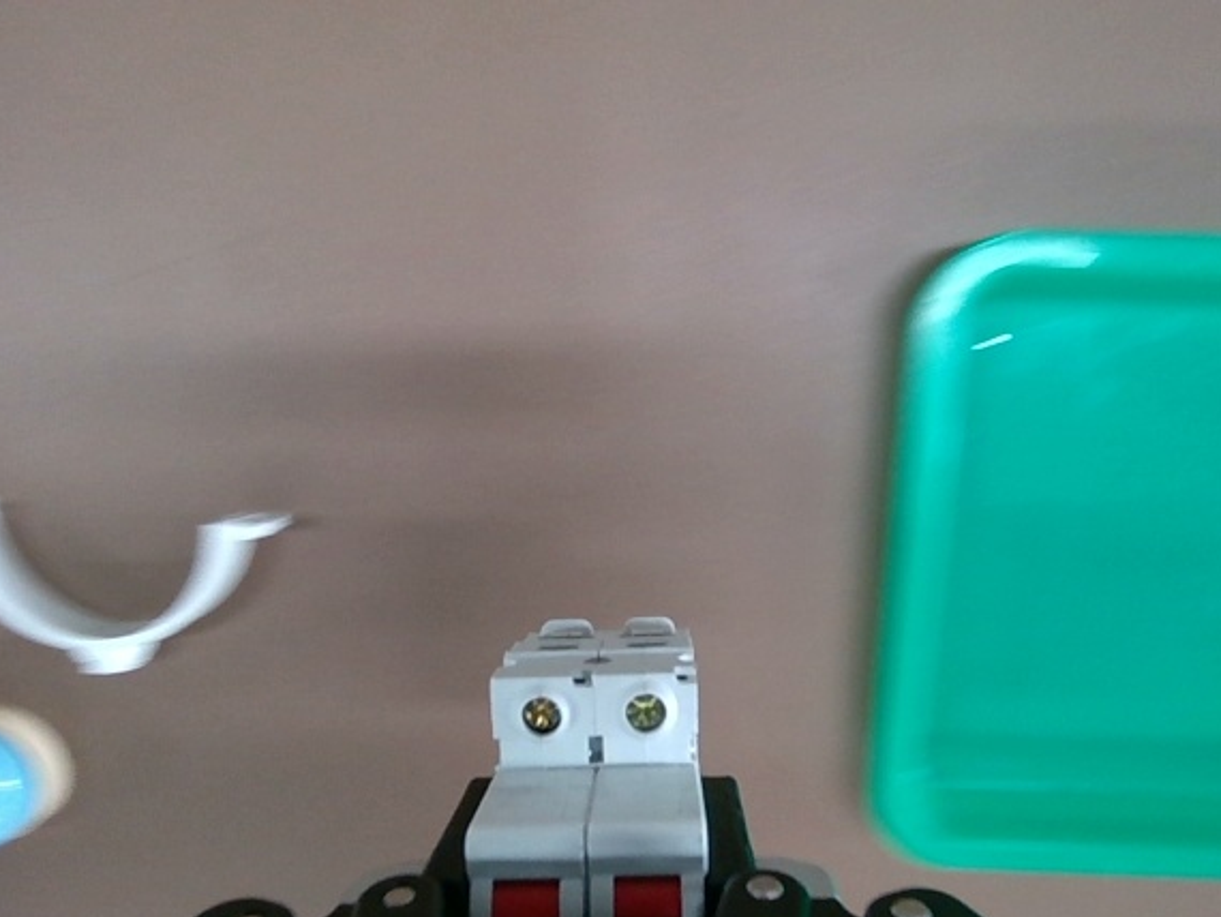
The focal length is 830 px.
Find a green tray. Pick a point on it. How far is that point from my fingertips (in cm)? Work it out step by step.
Where the fingertips would meet: pixel (601, 819), depth: about 16.4 cm
Green tray: pixel (1106, 669), depth: about 36.4 cm
Forward = object depth - fingertip depth = 36.4 - 16.4 = 20.0 cm
Right of the fingertips: about 21.0 cm
Down from the fingertips: about 0.7 cm
Distance = sqrt(forward^2 + right^2 + down^2) = sqrt(20.0^2 + 21.0^2 + 0.7^2) = 29.0 cm
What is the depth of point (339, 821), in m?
0.390
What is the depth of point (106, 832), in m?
0.394
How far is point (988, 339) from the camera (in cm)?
33.3
